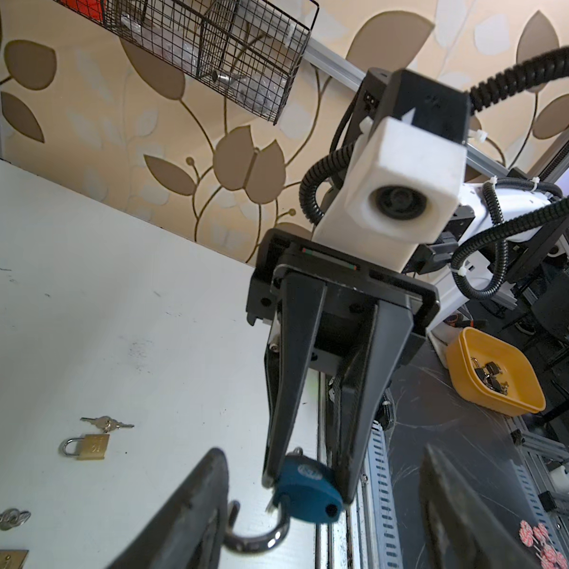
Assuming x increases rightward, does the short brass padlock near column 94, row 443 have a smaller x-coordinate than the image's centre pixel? yes
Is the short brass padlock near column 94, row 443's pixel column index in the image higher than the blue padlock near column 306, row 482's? no
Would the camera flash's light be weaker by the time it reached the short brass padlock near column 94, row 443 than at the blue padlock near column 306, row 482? yes
